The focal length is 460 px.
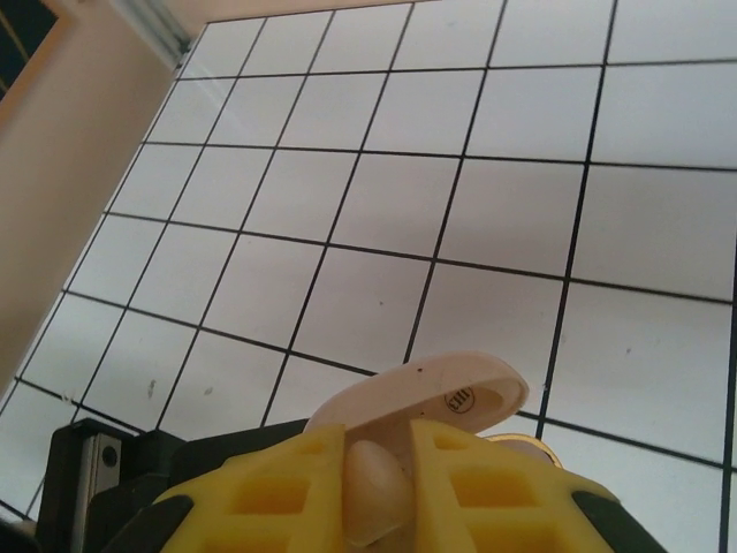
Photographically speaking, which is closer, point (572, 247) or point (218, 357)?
point (572, 247)

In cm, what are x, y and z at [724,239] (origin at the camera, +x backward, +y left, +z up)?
(-30.1, -23.8, 2.8)

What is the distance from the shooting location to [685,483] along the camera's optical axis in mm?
258

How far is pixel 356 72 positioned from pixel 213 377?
0.34 metres

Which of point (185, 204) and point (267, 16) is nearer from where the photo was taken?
point (185, 204)

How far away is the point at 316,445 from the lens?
0.08 metres

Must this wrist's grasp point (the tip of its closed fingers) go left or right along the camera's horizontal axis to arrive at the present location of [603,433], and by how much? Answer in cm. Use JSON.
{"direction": "right", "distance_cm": 14.5}

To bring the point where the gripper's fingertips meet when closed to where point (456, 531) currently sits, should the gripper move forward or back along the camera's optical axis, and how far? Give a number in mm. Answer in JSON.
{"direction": "back", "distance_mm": 38}

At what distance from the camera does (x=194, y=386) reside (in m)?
0.40

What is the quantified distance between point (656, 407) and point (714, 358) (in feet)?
0.15

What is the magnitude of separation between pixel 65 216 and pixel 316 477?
62.5cm

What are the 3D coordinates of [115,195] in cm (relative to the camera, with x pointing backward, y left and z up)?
(-53.9, 30.2, 10.3)

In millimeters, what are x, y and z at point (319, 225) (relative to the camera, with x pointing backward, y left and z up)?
(-418, 45, 51)

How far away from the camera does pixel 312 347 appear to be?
37.1cm

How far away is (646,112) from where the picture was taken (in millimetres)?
354

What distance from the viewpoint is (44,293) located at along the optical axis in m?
0.52

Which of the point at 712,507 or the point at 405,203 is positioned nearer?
the point at 712,507

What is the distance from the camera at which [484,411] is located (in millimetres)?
105

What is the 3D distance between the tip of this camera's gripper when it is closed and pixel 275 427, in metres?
0.04

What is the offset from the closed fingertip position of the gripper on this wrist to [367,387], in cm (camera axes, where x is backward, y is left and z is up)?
(-0.6, 0.2, 1.1)

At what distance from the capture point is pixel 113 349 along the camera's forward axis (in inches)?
17.46

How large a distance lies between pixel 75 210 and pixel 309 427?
0.60 m

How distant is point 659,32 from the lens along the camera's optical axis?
0.38m

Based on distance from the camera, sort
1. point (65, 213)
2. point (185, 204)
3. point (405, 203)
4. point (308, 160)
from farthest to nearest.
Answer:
point (65, 213) → point (185, 204) → point (308, 160) → point (405, 203)

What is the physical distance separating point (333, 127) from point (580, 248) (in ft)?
0.87

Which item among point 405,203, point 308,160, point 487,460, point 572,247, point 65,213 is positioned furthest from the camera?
point 65,213

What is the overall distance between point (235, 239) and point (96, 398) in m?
0.20
